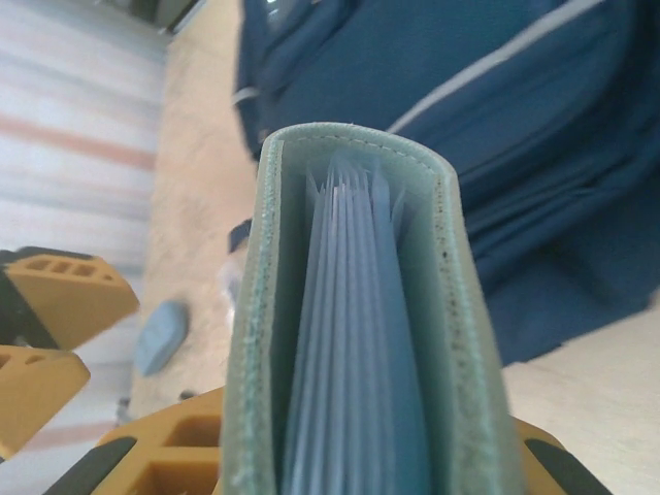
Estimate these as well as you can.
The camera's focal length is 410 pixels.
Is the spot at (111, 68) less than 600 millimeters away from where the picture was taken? Nope
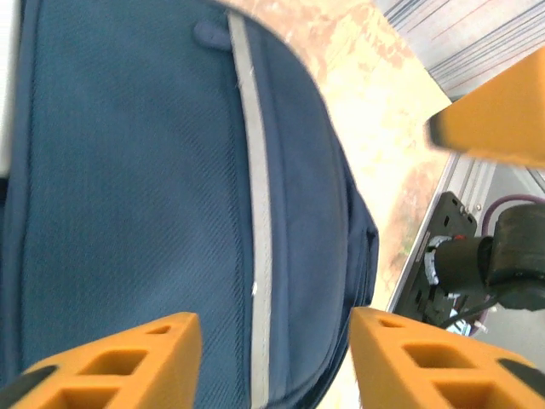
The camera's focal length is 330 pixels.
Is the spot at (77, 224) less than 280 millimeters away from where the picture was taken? Yep
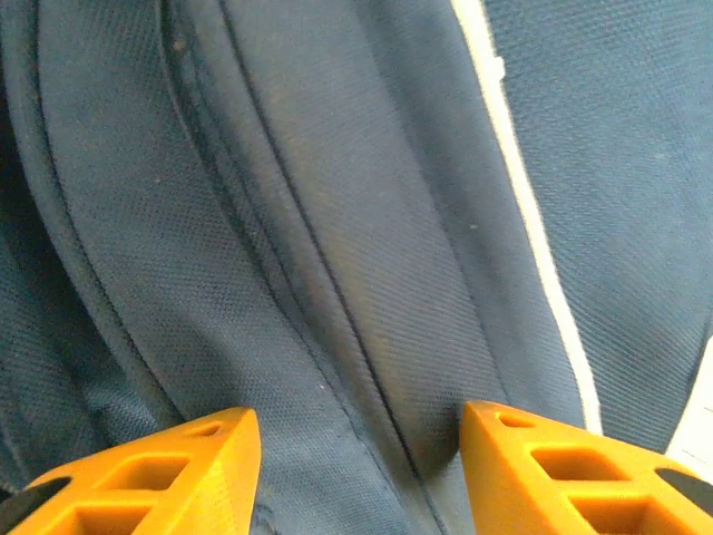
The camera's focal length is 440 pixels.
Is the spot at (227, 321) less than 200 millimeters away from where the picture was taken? Yep
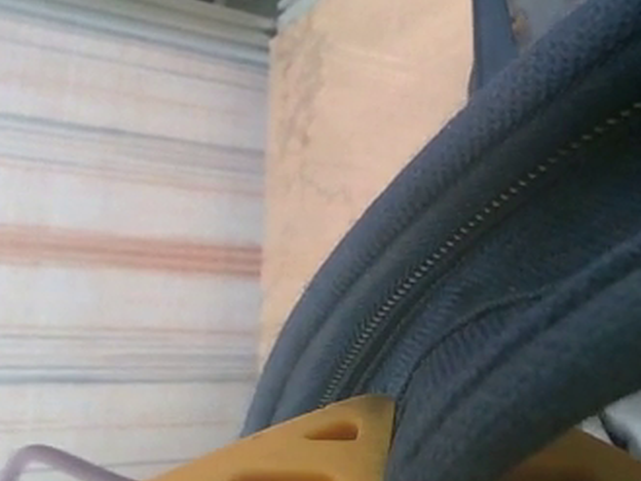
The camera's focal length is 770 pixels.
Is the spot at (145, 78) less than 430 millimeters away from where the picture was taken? Nope
